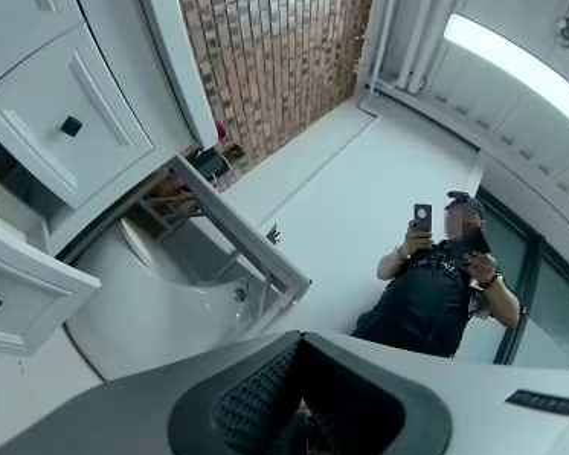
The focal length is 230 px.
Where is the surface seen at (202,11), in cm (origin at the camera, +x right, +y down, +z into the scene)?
(-31.6, -75.7, 61.4)

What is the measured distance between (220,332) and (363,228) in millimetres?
1002

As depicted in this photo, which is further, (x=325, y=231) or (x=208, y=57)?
(x=325, y=231)

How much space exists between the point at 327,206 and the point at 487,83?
5.198 ft

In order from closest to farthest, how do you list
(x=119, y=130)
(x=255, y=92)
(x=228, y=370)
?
1. (x=228, y=370)
2. (x=119, y=130)
3. (x=255, y=92)

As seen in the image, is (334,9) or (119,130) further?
(334,9)

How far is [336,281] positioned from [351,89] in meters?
1.485

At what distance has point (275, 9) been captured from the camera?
780mm

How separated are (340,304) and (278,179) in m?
0.867

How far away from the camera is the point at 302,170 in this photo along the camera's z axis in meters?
1.516

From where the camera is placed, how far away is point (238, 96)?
1010mm

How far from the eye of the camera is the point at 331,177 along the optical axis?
147.9cm

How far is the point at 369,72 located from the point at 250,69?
1.262 meters

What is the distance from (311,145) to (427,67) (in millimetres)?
1245

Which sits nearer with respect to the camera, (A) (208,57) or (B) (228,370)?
(B) (228,370)

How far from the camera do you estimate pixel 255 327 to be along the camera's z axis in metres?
0.688

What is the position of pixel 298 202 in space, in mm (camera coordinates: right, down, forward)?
(85, -158, 1434)

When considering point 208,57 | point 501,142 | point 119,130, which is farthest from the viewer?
point 501,142

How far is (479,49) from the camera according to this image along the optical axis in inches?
37.10

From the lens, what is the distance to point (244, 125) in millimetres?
1167

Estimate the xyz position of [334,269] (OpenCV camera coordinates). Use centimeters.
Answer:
(27.9, 23.8, 126.2)

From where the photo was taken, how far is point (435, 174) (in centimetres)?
142.8

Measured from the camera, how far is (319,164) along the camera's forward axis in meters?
1.524
